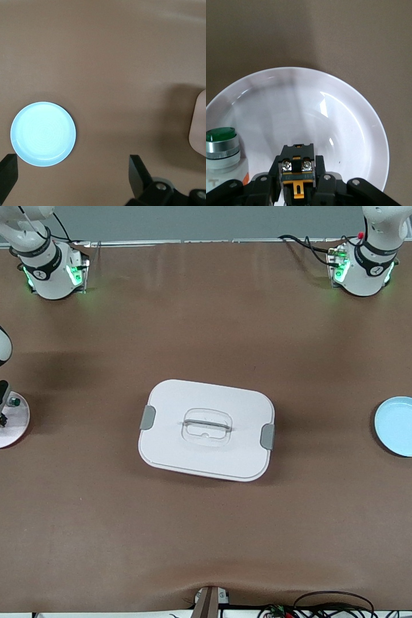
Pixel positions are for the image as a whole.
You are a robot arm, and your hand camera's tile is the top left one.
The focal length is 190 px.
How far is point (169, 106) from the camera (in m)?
0.57
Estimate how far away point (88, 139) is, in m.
0.56
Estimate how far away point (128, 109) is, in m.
0.57
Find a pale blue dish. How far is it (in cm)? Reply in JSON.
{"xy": [43, 134], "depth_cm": 55.3}
